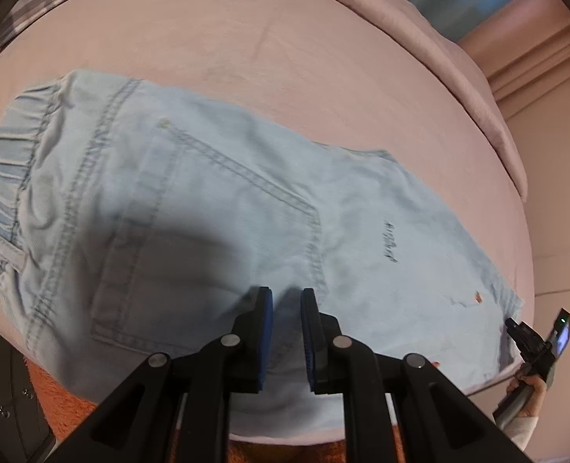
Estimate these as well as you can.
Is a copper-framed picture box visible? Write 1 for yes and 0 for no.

0

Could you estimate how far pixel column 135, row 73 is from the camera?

4.9 in

